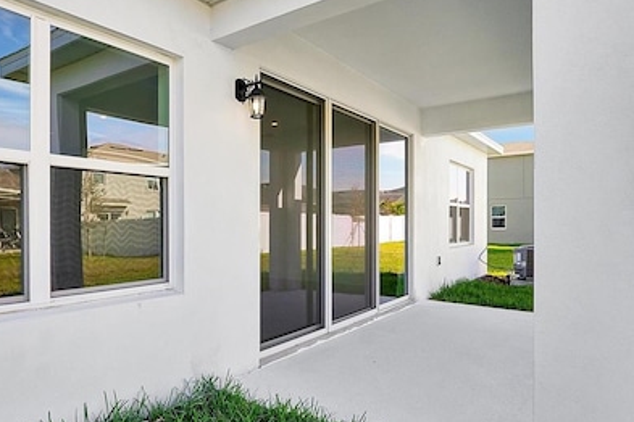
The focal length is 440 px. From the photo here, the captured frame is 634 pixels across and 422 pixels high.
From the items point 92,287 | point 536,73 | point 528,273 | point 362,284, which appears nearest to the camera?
point 536,73

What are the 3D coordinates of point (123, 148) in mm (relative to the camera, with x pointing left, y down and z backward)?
(1434, -458, -3095)

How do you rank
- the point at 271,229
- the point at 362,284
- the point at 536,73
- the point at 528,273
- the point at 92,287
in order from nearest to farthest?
the point at 536,73, the point at 92,287, the point at 271,229, the point at 362,284, the point at 528,273

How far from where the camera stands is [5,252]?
2.43m

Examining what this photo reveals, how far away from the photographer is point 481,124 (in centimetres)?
755

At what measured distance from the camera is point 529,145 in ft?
72.4

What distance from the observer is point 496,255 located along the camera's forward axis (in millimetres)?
17357

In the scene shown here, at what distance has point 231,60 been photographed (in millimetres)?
3862

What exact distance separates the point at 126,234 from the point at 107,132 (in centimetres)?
75

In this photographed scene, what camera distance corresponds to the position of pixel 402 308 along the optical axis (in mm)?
7175

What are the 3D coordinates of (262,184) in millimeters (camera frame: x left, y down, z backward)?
(581, -270, -4474)

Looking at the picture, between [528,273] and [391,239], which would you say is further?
[528,273]

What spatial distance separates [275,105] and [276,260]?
1.63 metres

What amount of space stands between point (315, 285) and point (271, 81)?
2333 millimetres

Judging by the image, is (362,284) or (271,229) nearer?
(271,229)

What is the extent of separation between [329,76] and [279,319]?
9.46 feet

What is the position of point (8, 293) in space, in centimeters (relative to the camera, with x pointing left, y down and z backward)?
(187, 50, -244)

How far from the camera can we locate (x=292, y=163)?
4.89 m

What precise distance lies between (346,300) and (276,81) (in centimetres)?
290

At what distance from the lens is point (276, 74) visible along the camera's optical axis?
4.43 metres

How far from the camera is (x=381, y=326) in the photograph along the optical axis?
5.85 m

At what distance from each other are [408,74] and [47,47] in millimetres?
4584
